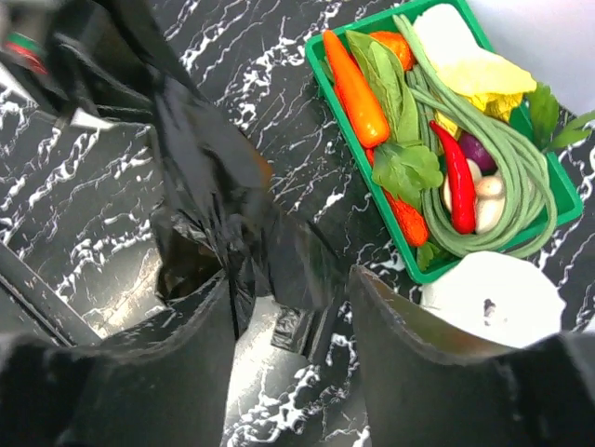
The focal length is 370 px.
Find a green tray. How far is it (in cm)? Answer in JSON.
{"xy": [569, 204], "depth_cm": 47.2}
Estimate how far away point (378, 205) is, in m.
0.48
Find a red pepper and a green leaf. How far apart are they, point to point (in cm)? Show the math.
Red pepper: at (461, 185), depth ≈ 46.4 cm
Green leaf: at (403, 169), depth ≈ 47.4 cm
Offset across the image ≈ 7.5 cm
Depth offset = 47.4 - 46.4 = 1.0 cm
Total distance = √(offset across the image² + depth offset²) = √(7.5² + 1.0²) = 7.6 cm
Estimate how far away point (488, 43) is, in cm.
51.0
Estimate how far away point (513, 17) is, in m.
0.51
